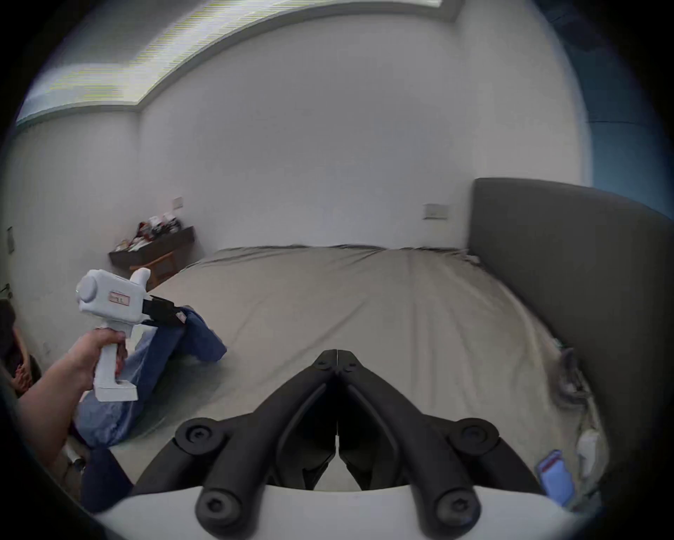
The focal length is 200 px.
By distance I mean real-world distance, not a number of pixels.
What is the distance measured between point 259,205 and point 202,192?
60.5 cm

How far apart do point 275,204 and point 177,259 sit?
1.236 metres

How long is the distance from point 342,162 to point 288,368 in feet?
3.931

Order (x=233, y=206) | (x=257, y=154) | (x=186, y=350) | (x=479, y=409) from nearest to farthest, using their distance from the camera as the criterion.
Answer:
1. (x=479, y=409)
2. (x=186, y=350)
3. (x=257, y=154)
4. (x=233, y=206)

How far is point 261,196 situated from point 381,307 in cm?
117.4

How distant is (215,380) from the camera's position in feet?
1.340

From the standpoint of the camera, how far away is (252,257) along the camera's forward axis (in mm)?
1303

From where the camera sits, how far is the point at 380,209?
1.268 metres

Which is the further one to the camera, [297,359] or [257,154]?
[257,154]

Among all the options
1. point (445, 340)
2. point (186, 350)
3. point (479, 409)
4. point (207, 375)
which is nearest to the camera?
point (479, 409)

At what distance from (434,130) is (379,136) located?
14.61 inches

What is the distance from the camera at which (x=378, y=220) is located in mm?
1298

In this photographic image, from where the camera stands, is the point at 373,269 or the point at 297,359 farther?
the point at 373,269

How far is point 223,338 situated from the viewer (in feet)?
1.858

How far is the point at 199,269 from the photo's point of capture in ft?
3.791

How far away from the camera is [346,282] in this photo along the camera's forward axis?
0.898 metres

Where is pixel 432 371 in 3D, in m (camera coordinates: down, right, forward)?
(0.253, 0.241, 0.427)

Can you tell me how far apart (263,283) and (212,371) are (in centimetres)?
54.2

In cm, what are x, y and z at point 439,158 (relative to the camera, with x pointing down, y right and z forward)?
(-72.5, 66.6, 105.4)

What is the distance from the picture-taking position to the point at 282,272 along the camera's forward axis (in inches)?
40.49

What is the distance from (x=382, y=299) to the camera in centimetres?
75.6

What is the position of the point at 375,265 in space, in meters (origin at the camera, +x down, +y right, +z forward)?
(-0.026, 0.210, 1.063)

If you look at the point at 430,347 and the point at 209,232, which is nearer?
the point at 430,347
